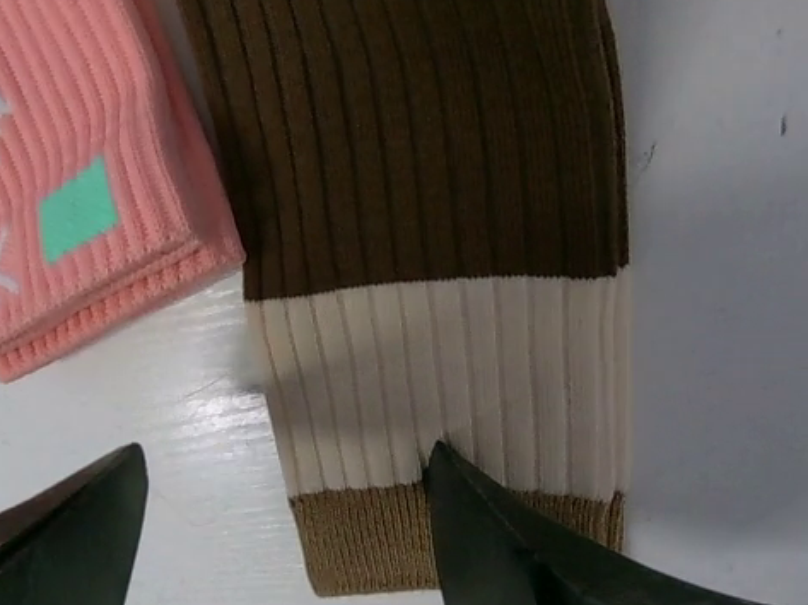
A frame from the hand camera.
Q: Is the sock at (419, 129) sitting left or right of the fingertips? Tell me briefly.
A: For the sock at (419, 129), it's right.
Q: how much further forward from the jaw tips to the sock at (419, 129)
A rough figure will do. Tell me briefly.
A: 24 mm along the approach axis.
